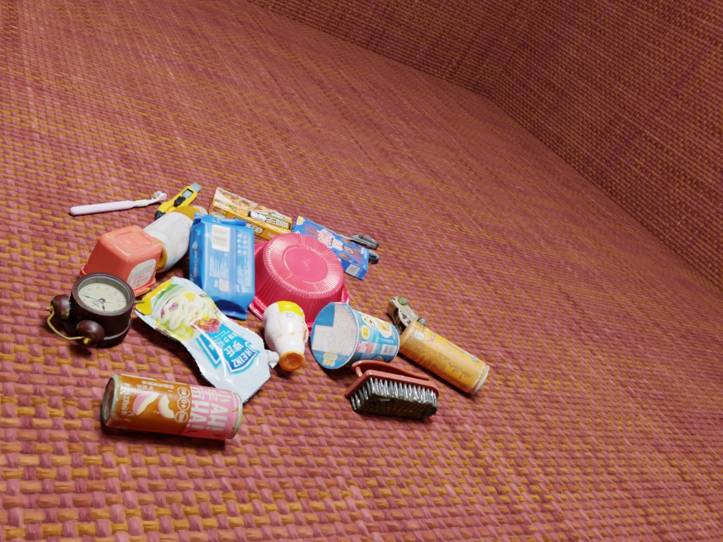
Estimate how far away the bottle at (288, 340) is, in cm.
97.5
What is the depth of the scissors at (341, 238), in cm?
139.3
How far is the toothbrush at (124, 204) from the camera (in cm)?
110.8
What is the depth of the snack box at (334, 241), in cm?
131.0
